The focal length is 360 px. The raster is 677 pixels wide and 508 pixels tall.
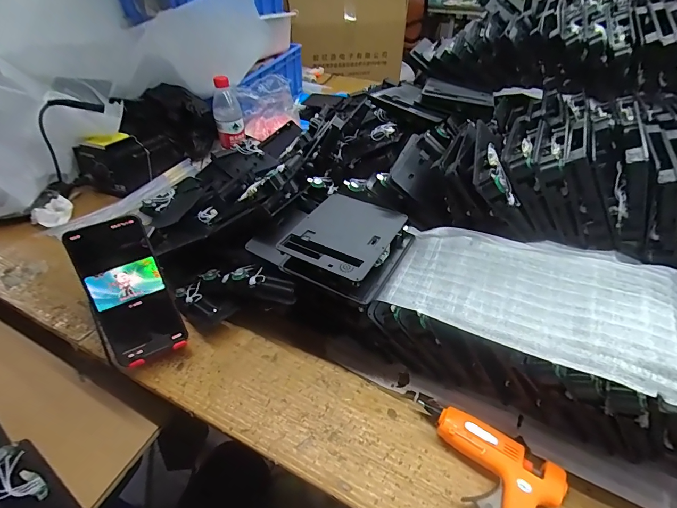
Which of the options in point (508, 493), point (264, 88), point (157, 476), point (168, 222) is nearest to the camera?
point (508, 493)

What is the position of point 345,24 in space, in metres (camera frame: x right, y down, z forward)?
(0.037, -1.174, 1.832)

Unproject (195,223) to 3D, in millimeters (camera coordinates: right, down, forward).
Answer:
(-233, -49, 584)

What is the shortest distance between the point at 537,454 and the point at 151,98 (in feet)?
2.922

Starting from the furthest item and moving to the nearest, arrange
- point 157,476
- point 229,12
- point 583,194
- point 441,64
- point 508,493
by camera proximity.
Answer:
point 157,476
point 229,12
point 441,64
point 583,194
point 508,493

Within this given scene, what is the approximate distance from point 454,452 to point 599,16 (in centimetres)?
71.6

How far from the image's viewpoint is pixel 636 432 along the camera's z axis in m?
0.309

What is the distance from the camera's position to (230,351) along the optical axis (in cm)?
46.1

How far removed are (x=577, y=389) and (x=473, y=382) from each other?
0.095 meters

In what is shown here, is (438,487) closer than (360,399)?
Yes

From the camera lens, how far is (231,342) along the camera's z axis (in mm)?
469

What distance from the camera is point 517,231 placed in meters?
0.430

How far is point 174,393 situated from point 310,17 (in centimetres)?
191.4

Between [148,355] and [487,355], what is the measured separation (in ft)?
1.263

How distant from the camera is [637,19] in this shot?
55.4 cm

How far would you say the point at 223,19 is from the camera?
0.756m

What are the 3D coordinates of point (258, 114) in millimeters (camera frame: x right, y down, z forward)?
(-203, -356, 913)

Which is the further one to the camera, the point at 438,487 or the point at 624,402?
the point at 438,487

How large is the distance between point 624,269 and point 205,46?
827 millimetres

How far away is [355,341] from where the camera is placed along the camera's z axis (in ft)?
1.545

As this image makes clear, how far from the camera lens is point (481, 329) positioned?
0.332 metres

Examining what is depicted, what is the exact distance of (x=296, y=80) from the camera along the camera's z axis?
1.171m

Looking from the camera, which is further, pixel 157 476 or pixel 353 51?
pixel 353 51
